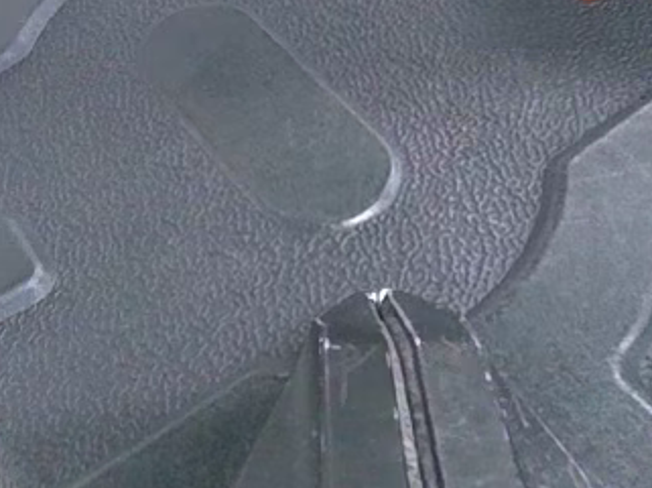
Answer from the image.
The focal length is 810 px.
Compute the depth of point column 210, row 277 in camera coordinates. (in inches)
about 4.8 in
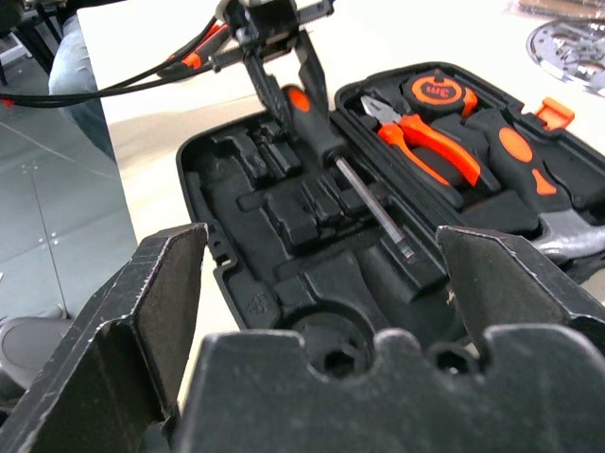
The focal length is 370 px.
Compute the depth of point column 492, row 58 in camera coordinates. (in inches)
about 16.6 in
